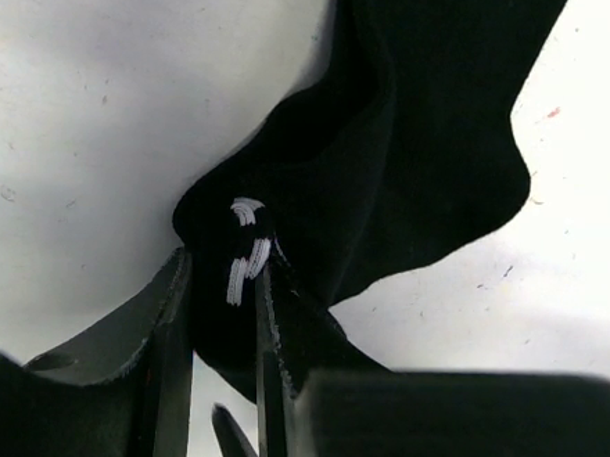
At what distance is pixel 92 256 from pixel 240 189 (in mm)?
43

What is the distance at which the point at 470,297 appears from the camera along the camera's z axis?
25.0 centimetres

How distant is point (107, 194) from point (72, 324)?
44 millimetres

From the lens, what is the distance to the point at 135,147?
12.8cm

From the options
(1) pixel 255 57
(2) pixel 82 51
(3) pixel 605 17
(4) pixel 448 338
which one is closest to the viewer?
(2) pixel 82 51

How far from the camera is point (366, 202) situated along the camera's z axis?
6.39 inches

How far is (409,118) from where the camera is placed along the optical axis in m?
0.163

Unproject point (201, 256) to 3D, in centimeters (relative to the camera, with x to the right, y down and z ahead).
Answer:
(-2.8, 0.8, 14.5)

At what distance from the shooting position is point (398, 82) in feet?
0.504

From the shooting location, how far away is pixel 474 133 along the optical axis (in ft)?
0.585

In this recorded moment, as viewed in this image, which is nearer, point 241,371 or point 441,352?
point 241,371

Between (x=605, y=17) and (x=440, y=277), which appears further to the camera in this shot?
(x=440, y=277)

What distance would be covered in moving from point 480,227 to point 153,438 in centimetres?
16.0

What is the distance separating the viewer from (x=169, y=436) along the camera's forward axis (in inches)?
3.38

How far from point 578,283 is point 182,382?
0.257m

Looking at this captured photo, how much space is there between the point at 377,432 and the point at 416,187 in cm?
15.2

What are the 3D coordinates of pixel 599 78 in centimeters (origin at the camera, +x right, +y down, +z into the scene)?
(10.6, -5.5, 20.3)

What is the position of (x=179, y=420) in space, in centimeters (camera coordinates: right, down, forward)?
(-2.3, 3.5, 9.8)

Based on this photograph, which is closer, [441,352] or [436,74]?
[436,74]

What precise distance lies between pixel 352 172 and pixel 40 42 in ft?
0.284

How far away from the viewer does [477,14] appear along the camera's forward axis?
0.506 feet

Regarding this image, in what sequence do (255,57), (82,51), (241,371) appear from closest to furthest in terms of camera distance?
(82,51)
(255,57)
(241,371)

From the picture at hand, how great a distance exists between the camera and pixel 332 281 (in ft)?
0.561
